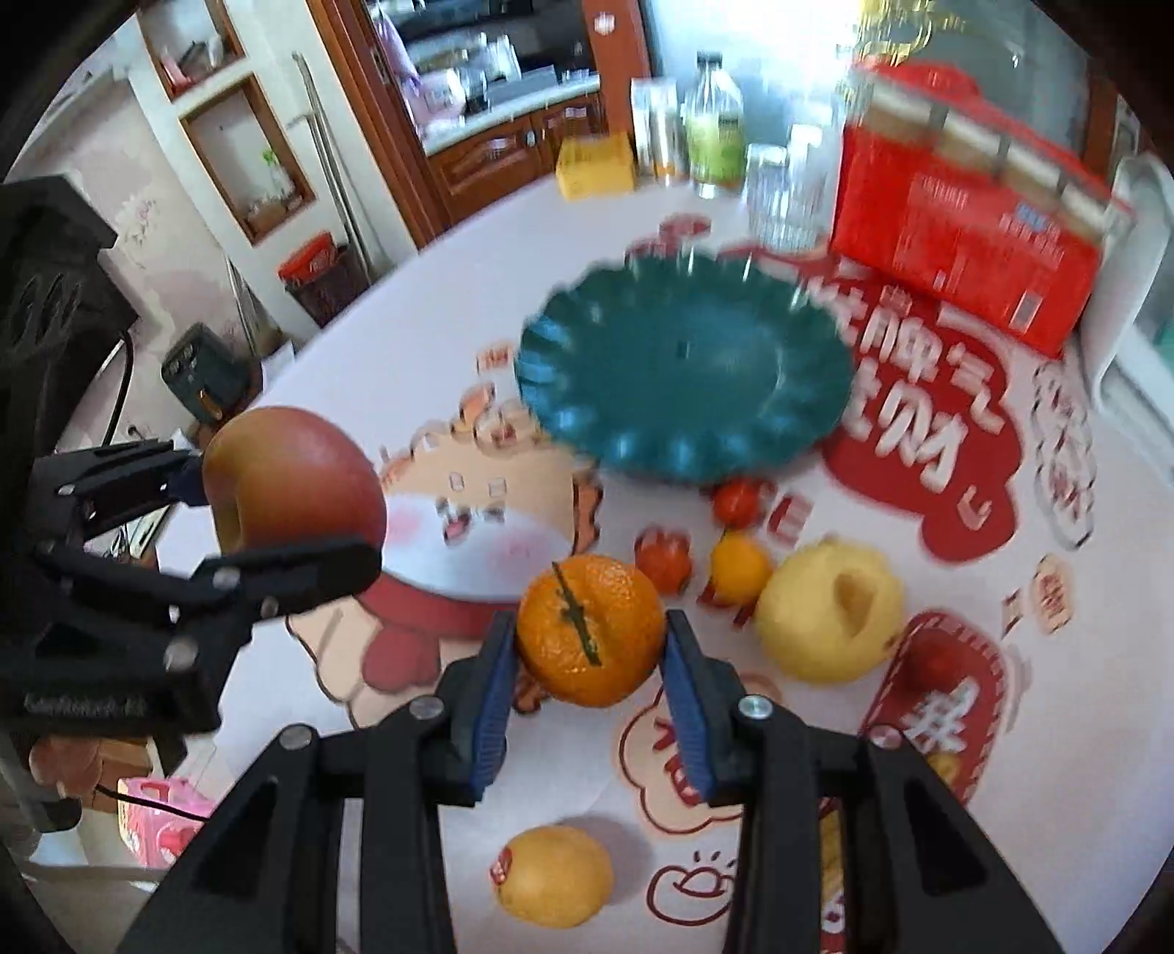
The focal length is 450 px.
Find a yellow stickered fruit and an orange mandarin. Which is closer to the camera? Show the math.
Yellow stickered fruit: at (555, 874), depth ≈ 13.8 cm
Orange mandarin: at (591, 628), depth ≈ 10.1 cm
Depths: 10.1 < 13.8
Answer: orange mandarin
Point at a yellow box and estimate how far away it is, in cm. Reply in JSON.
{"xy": [595, 166], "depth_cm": 45.7}
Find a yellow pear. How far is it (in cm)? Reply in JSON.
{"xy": [830, 617], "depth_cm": 16.0}
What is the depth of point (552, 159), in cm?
129.7
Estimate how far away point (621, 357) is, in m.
0.32
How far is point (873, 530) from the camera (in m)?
0.23
